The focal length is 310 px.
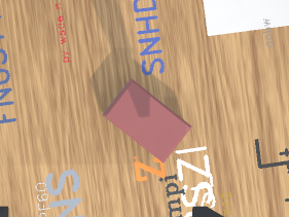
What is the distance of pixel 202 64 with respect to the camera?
0.618 feet

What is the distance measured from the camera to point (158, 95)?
0.18 meters

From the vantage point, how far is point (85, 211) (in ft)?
0.59

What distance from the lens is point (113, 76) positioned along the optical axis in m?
0.18

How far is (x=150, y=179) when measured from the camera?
0.19 meters

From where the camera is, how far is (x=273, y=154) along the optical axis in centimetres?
19.8

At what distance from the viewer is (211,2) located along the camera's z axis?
0.19 m

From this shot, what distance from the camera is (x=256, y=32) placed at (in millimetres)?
193

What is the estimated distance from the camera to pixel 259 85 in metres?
0.20

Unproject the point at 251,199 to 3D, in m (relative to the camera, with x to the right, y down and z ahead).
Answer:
(0.063, 0.054, 0.197)

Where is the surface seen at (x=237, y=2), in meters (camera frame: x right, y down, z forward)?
(0.054, -0.062, 0.191)

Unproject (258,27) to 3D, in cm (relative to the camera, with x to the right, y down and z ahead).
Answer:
(6.7, -4.8, 19.4)
